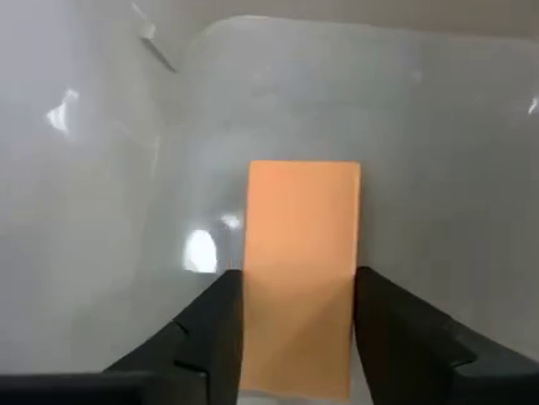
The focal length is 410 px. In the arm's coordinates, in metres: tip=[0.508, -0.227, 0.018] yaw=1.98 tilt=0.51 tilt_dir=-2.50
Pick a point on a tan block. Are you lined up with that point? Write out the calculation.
Tan block: at (301, 270)
Going straight down, the gripper lands at: (308, 293)
Gap right in the picture ≈ -0.002 m
Gap up in the picture ≈ 0.006 m
Picture right, in the arm's axes = (cos(yaw), sin(yaw)) = (cos(1.98), sin(1.98)) = (-0.398, 0.917)
Picture up, in the arm's axes = (-sin(yaw), cos(yaw)) = (-0.917, -0.398)
Move = gap right × picture right + gap up × picture up = -0.002 × (-0.398, 0.917) + 0.006 × (-0.917, -0.398) = (-0.005, -0.004) m
Target = tip + move = (0.508, -0.227) + (-0.005, -0.004) = (0.503, -0.231) m
Length of the move = √((-0.005)² + (-0.004)²) = 0.006 m
Lined up (within 0.02 m)? 0.006 < 0.02, so yes
